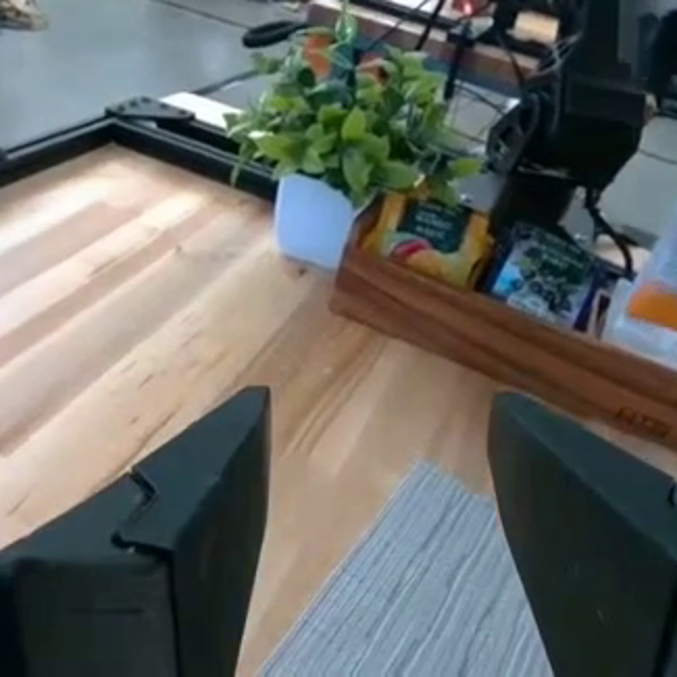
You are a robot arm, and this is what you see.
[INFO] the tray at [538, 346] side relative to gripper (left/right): right
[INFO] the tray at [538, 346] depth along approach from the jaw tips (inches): 11.1
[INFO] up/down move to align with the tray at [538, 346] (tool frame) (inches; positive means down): 4.2
